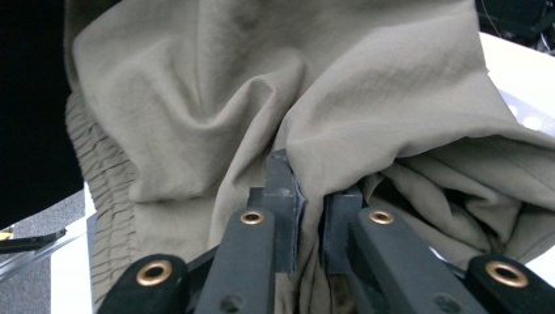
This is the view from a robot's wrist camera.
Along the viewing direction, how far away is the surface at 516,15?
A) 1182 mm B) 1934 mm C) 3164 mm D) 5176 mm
A
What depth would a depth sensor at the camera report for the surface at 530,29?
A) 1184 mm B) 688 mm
A
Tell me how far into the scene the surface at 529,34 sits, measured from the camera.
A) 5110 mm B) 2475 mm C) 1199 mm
C
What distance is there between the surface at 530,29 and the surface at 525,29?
17 mm
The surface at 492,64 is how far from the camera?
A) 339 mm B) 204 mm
A
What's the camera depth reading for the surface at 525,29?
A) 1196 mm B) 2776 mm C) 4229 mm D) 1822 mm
A
